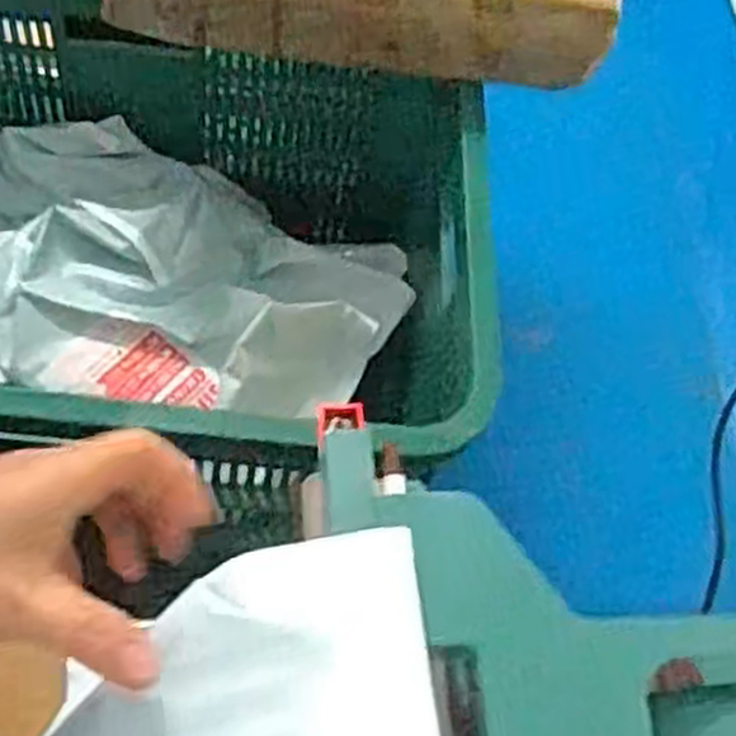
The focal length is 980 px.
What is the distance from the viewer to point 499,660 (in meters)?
0.338

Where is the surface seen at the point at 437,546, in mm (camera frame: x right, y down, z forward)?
(23, 61, 349)

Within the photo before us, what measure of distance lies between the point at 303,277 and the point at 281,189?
130 millimetres

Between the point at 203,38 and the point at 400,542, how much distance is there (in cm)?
43.6

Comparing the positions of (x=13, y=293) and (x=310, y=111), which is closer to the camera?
(x=13, y=293)

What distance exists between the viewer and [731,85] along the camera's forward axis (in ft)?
4.945

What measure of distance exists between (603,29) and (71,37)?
400 millimetres

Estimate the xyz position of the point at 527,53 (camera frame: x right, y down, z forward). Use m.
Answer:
(0.106, -0.211, 0.655)

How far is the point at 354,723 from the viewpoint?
0.321 meters

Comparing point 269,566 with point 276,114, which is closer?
point 269,566

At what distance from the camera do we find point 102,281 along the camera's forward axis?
0.757 m

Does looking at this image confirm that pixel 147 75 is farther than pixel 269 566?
Yes

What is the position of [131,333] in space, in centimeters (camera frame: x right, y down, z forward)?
(-18.2, -2.7, 73.6)

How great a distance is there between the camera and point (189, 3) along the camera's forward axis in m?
0.616

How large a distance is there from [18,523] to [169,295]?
44.0cm

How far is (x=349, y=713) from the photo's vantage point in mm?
322

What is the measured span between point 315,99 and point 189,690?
0.570 meters

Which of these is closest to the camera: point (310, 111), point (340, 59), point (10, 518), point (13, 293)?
point (10, 518)

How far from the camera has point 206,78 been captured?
779 mm

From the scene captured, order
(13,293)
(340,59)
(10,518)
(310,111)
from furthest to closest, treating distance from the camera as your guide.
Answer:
(310,111)
(13,293)
(340,59)
(10,518)

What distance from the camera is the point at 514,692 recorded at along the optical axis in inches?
13.14

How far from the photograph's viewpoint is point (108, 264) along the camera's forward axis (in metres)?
0.755

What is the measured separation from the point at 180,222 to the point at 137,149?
8.9cm
